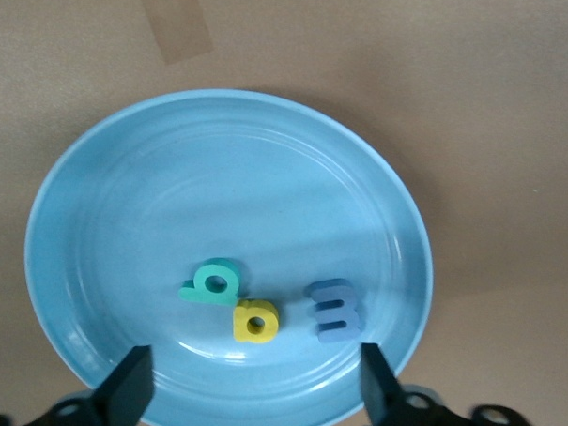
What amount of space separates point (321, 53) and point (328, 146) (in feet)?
0.138

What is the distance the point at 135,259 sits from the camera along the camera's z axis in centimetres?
19.3

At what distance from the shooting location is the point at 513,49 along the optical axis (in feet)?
0.531

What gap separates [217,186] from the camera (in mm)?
179

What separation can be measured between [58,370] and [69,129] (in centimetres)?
15.4

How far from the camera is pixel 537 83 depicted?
167mm

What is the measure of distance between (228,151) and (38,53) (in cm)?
9.7

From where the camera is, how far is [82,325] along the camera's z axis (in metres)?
0.196

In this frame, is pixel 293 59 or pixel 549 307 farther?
pixel 549 307

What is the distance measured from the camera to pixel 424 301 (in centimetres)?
17.7

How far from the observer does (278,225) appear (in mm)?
186

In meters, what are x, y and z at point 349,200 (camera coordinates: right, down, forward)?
(0.032, -0.006, 0.179)

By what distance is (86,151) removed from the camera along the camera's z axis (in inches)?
6.22

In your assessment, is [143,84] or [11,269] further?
[11,269]

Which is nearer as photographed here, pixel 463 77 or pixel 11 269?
pixel 463 77

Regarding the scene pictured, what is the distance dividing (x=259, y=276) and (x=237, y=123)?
0.269 feet

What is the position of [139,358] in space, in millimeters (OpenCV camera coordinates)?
(-55, 56, 137)

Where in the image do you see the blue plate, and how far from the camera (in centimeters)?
[118, 221], 18.5 centimeters
